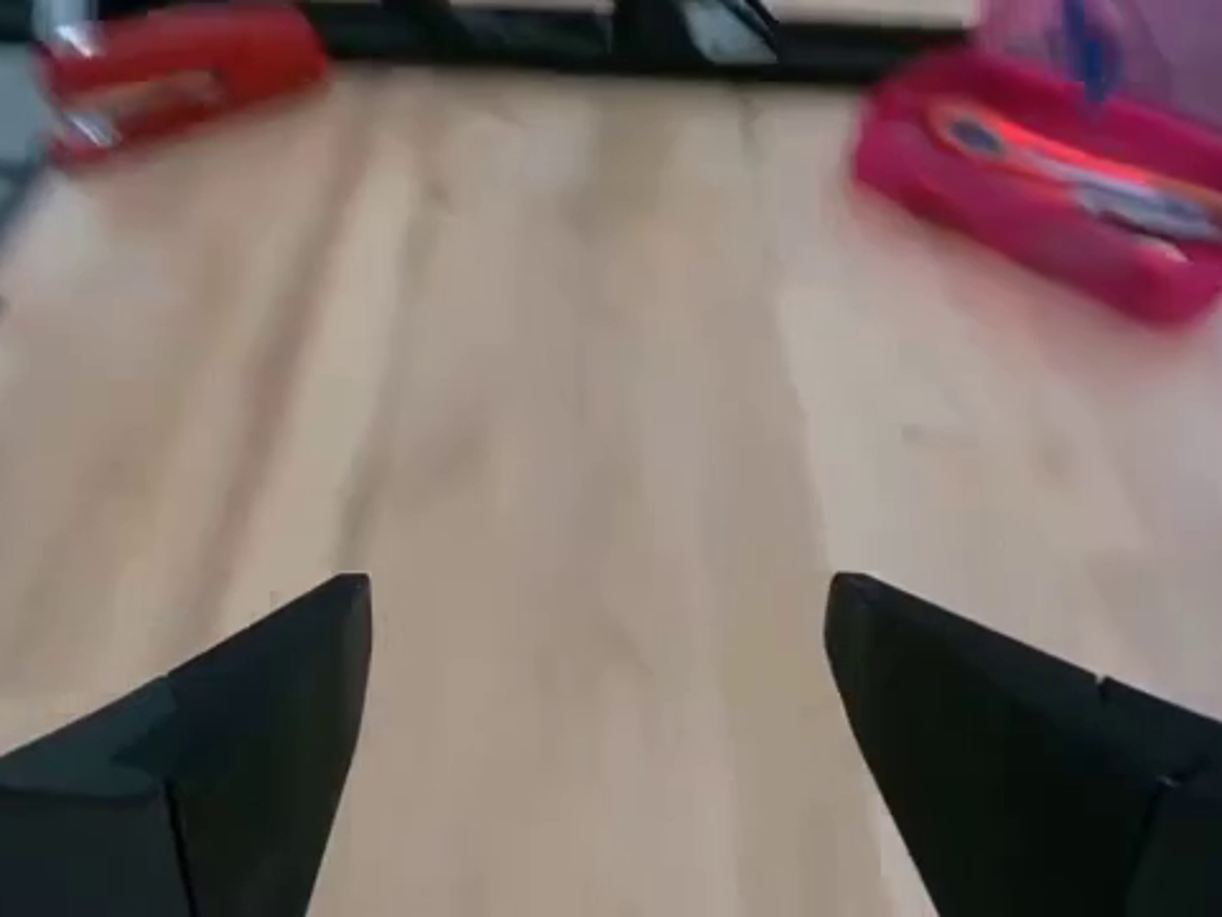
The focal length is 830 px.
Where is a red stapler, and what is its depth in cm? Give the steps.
Position in the image: (148, 75)
Edges: (42, 84), (319, 84)
Apparent span = 319 - 42 = 277 px
True span: about 16.5 cm
Distance = focal length * true span / apparent span = 830 * 16.5 / 277 = 49.4 cm
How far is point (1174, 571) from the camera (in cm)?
33.1
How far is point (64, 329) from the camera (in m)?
0.407
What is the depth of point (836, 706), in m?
0.294
